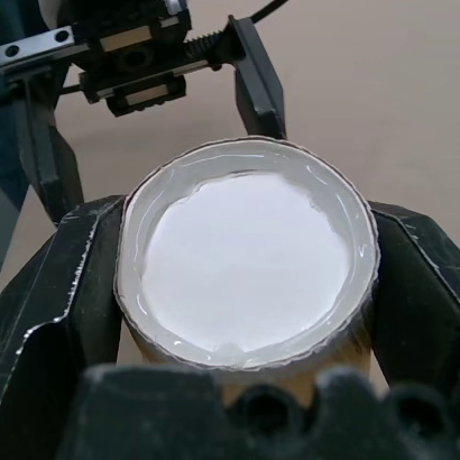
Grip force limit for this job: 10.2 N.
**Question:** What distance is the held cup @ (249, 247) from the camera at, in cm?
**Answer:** 8.9

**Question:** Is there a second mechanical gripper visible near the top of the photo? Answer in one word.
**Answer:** Yes

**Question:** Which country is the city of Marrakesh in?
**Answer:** Marrakesh is in Morocco.

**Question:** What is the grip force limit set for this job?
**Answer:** The grip force limit for this job is 10.2 N.

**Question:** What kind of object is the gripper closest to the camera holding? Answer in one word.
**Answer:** Cup

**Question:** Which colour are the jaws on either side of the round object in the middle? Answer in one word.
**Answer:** Black

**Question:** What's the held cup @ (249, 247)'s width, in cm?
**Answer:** 4.9

